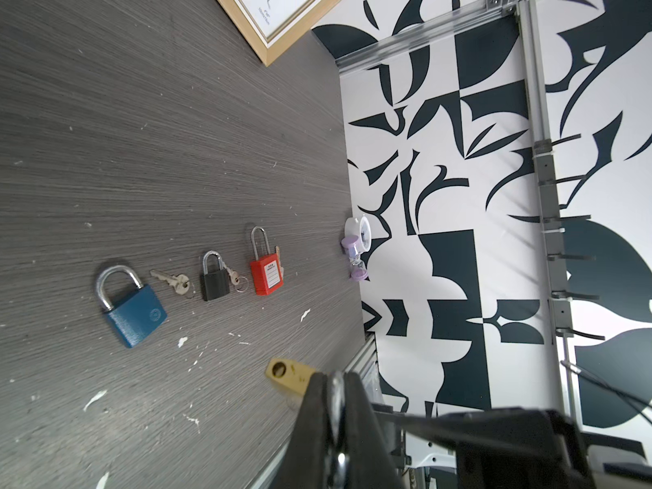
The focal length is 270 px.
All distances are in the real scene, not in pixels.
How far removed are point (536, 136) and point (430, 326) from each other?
0.489 m

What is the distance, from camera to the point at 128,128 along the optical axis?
0.251 metres

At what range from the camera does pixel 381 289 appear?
2.580 ft

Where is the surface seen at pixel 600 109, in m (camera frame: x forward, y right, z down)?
(0.544, 0.571, -0.263)

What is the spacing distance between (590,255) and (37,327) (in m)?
0.840

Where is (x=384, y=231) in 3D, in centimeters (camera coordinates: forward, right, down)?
(76.9, 16.8, -3.6)

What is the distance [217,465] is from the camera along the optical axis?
31.5 centimetres

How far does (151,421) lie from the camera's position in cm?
25.6

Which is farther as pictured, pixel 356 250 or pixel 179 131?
pixel 356 250

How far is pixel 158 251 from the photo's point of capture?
26.9cm

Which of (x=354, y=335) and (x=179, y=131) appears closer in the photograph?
(x=179, y=131)

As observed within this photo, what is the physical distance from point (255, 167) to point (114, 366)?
0.271m

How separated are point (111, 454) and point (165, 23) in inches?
15.03

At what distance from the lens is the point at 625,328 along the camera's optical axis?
554 millimetres

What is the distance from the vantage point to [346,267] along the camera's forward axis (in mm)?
670

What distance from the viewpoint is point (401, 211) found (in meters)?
0.744

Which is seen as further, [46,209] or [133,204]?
[133,204]

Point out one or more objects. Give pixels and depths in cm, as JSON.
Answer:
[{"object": "red padlock", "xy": [266, 271], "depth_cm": 37.8}, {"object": "blue padlock", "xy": [134, 313], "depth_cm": 23.6}, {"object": "black padlock", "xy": [214, 279], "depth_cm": 31.2}, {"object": "table", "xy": [58, 148], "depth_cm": 20.7}, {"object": "key", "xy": [171, 281], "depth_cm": 27.8}]
